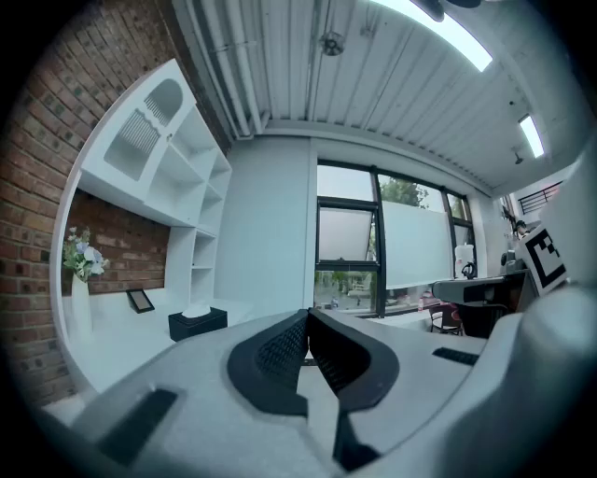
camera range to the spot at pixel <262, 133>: 1.578 m.
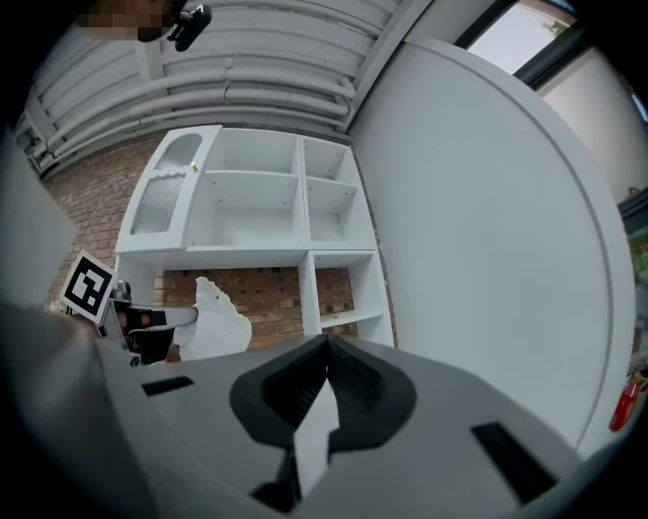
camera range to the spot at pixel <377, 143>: 0.975 m.
